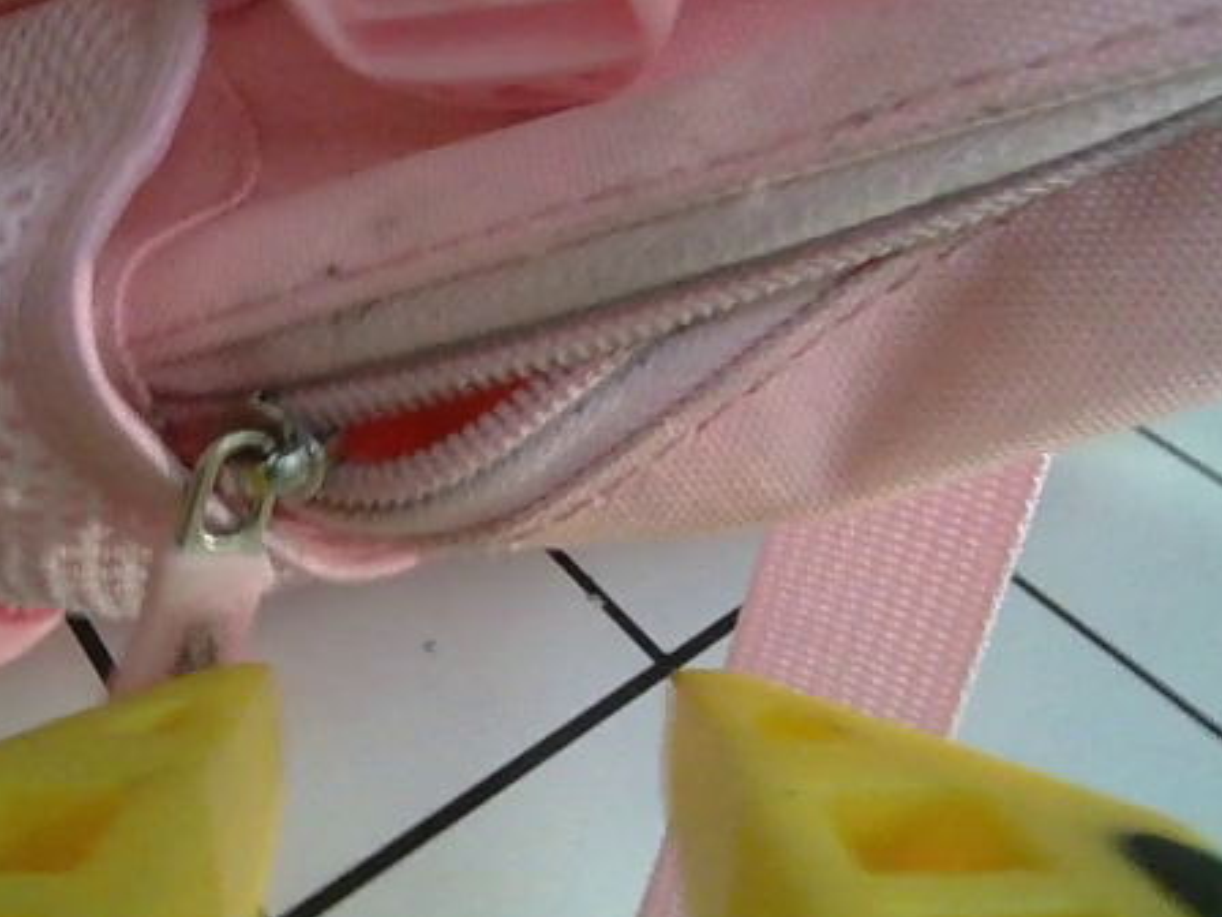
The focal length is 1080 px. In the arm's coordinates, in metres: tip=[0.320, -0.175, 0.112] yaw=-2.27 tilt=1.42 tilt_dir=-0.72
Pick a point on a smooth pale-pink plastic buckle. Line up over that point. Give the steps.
Smooth pale-pink plastic buckle: at (557, 4)
Spot straight below the gripper: below the image
Error right in the image: about -0.002 m
Error up in the image: about 0.031 m
Image right, in the arm's axes = (cos(yaw), sin(yaw)) = (cos(-2.27), sin(-2.27)) = (-0.644, -0.765)
Image up, in the arm's axes = (-sin(yaw), cos(yaw)) = (0.765, -0.644)
Move = error right * image right + error up * image up = -0.002 * (-0.644, -0.765) + 0.031 * (0.765, -0.644) = (0.025, -0.018) m
Target = tip + move = (0.320, -0.175) + (0.025, -0.018) = (0.345, -0.193) m
Distance to move = sqrt(0.025^2 + (-0.018)^2) = 0.031 m
Lined up already (within 0.02 m)? 0.031 >= 0.02, so no
